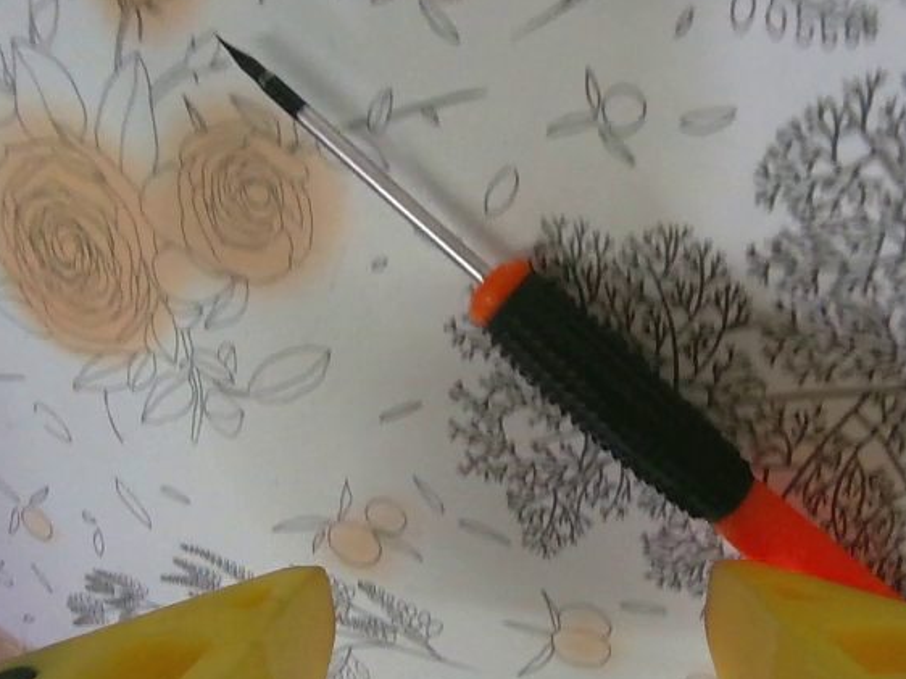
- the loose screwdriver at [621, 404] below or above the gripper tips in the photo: above
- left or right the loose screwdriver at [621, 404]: right
